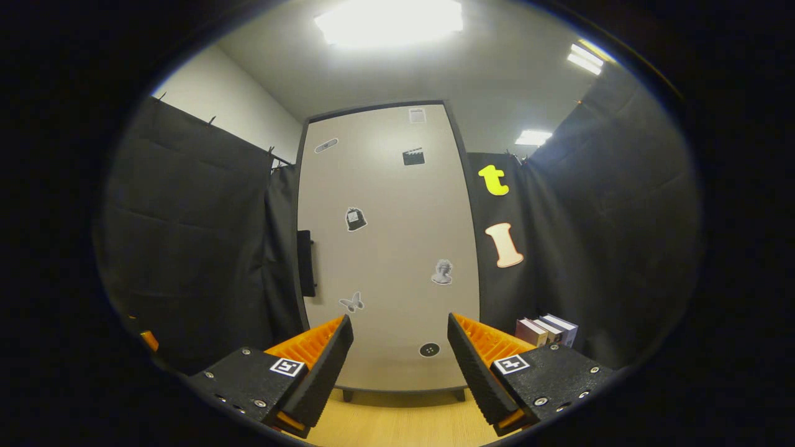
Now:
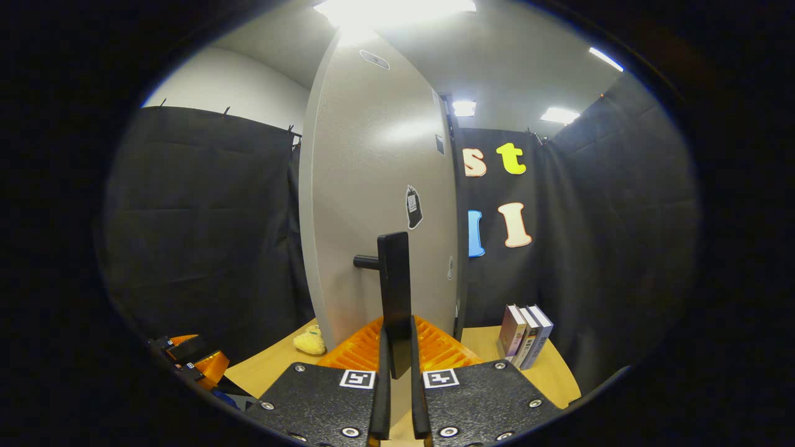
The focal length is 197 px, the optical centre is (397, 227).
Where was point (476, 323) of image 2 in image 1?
hidden
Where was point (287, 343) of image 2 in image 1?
hidden
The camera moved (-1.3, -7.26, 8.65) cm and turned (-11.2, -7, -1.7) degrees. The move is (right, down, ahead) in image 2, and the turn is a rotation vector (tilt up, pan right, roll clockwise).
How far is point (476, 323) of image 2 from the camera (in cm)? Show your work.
In image 1: hidden, so can't triangulate
Depth by eye ≈ 94.4 cm
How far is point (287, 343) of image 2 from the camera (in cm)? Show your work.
In image 1: hidden, so can't triangulate
Depth by eye ≈ 54.7 cm
